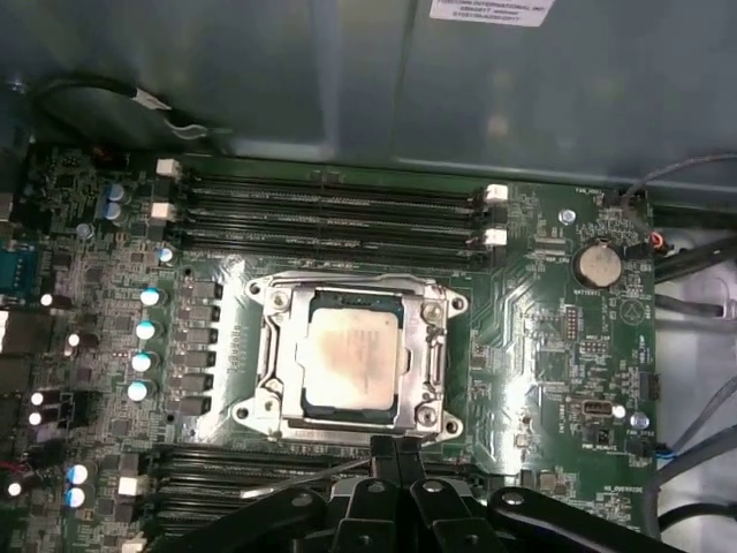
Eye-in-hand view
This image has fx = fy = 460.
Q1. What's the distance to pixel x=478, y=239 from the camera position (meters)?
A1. 0.208 meters.

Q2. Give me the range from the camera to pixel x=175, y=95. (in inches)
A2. 6.9 inches.

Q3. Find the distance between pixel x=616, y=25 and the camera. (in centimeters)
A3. 11.9 centimeters.

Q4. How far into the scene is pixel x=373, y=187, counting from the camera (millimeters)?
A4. 217 millimeters.

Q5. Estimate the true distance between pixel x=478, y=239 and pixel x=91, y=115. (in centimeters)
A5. 17.3 centimeters.

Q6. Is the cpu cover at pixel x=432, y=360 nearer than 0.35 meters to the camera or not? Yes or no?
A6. Yes.

